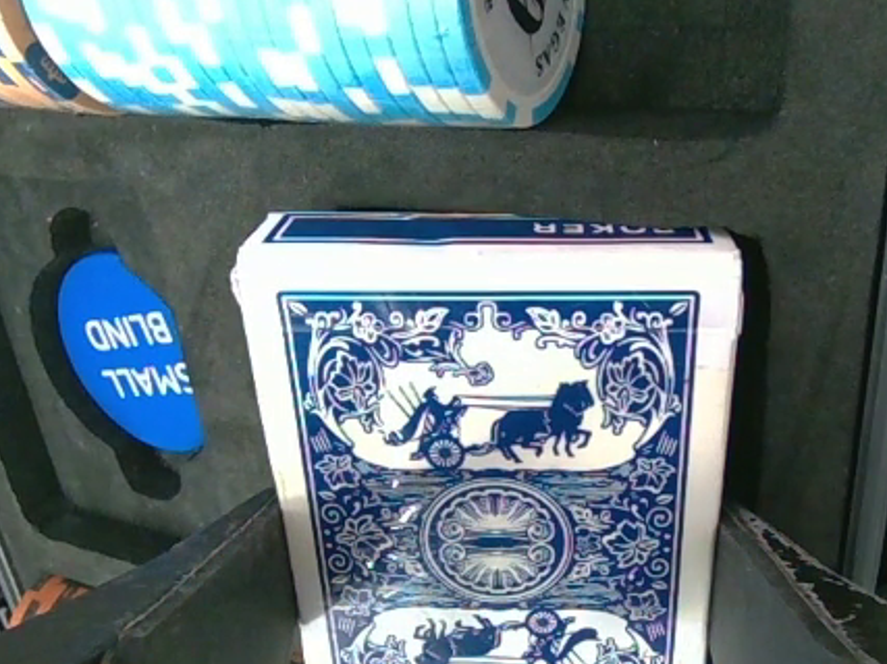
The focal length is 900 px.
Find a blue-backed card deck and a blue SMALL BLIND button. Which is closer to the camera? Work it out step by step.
Blue-backed card deck: pixel (493, 353), depth ≈ 11.9 cm
Blue SMALL BLIND button: pixel (115, 316), depth ≈ 19.6 cm
Comparison: 11.9 < 19.6
Closer: blue-backed card deck
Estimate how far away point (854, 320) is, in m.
0.12
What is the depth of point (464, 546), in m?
0.13
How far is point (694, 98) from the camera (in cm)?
13.1
